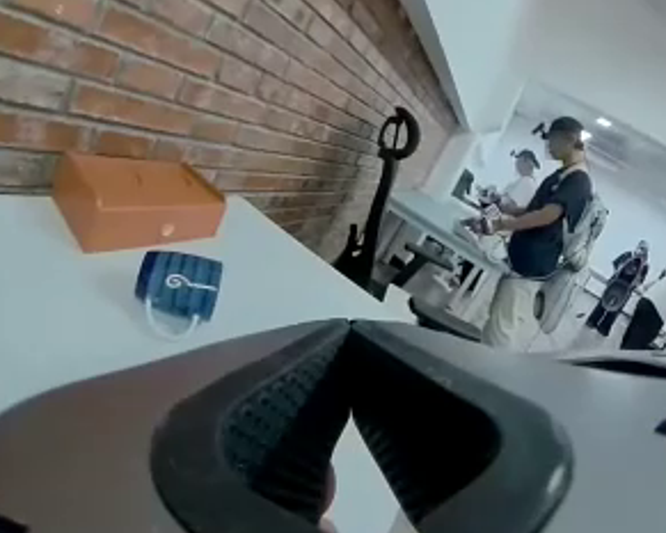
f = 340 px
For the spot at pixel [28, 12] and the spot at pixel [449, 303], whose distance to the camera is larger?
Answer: The spot at pixel [449, 303]
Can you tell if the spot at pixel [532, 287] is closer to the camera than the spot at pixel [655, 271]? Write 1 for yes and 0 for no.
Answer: 1
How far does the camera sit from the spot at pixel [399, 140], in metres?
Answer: 1.2 meters
